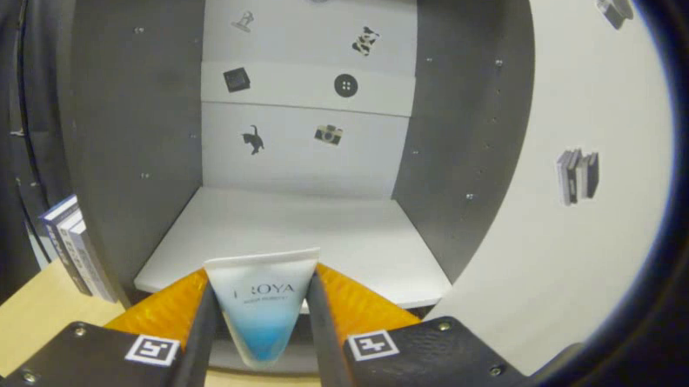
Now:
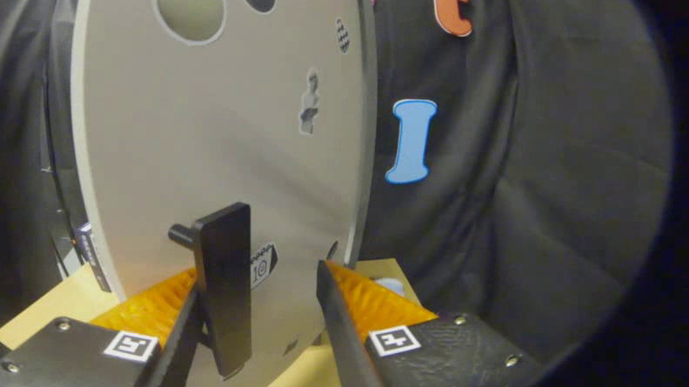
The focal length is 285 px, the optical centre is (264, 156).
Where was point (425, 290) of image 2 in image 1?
hidden
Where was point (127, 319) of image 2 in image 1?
on the gripper
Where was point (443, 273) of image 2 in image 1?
hidden
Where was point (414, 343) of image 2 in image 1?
on the gripper
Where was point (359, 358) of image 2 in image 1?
on the gripper
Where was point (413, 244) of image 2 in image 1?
hidden
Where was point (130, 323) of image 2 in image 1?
on the gripper
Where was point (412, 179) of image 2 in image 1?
hidden
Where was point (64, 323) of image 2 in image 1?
on the gripper
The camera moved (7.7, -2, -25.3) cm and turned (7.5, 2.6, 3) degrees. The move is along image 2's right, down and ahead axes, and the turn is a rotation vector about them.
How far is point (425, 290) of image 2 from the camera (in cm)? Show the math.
Same point in image 1: hidden, so can't triangulate
Estimated depth: about 100.4 cm
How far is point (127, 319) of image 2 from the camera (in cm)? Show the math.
Same point in image 1: it moves with the camera, so can't triangulate
Estimated depth: about 8.6 cm
